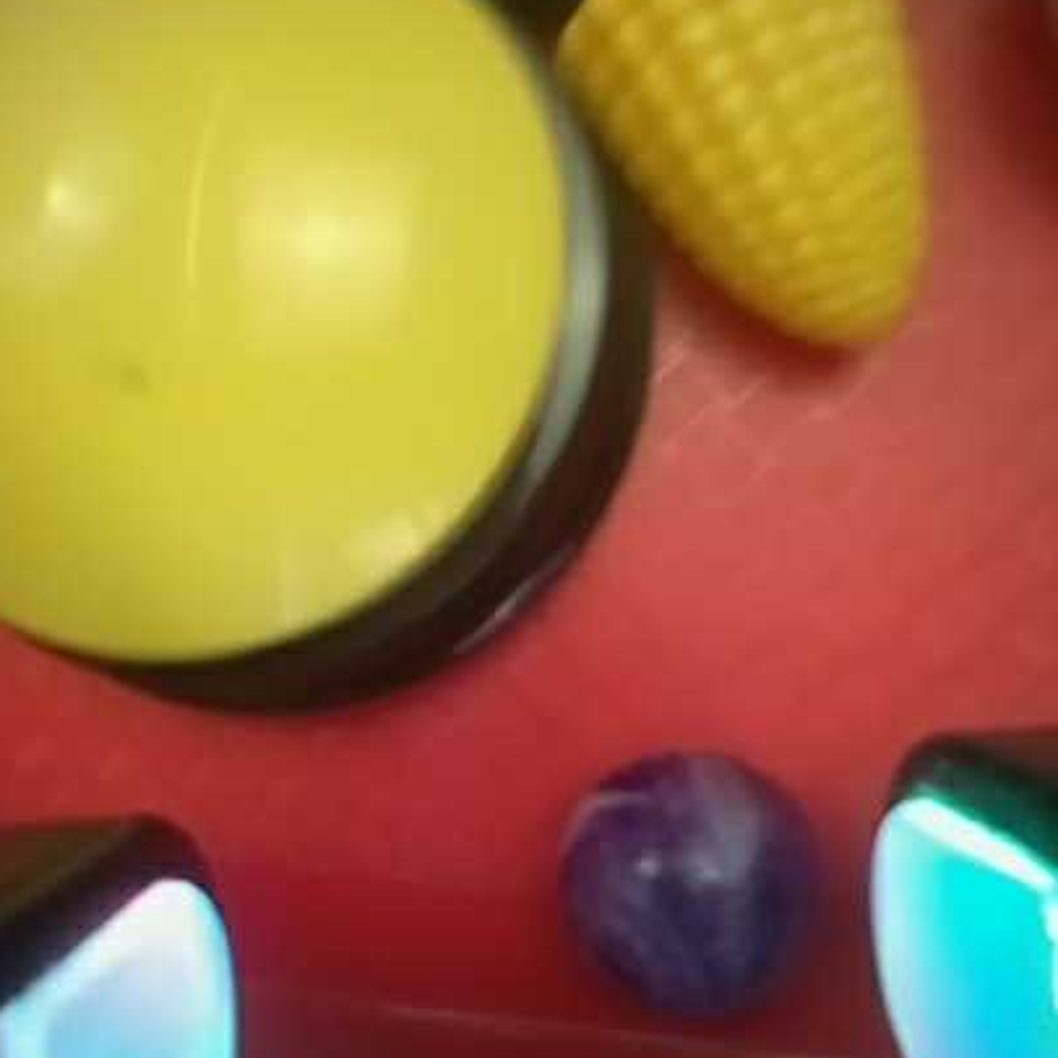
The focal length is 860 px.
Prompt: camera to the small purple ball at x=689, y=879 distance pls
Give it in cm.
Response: Roughly 7.8 centimeters

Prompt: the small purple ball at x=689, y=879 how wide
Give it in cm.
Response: Roughly 2.5 centimeters

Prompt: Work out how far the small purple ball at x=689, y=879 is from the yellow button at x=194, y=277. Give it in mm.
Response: Roughly 67 millimeters

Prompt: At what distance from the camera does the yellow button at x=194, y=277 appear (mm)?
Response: Roughly 67 millimeters

